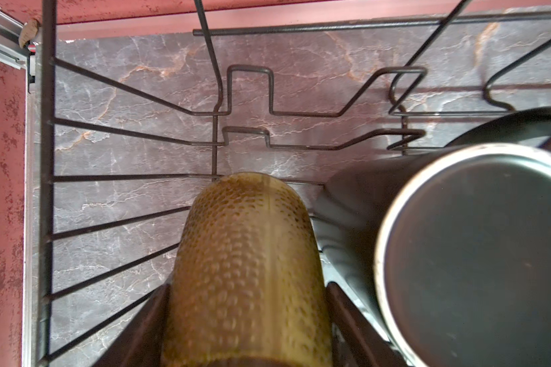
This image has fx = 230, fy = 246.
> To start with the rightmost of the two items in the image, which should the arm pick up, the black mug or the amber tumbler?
The black mug.
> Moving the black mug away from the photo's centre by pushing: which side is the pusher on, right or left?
Left.
